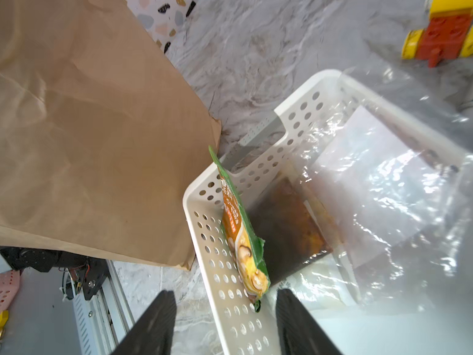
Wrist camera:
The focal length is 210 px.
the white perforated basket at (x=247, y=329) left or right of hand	right
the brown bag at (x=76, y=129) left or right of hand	left
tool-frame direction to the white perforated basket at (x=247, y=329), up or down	down
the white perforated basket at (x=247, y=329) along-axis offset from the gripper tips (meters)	0.052
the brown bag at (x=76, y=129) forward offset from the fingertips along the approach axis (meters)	0.098
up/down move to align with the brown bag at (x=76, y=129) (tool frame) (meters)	0.051 up
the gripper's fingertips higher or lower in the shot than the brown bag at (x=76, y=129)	lower
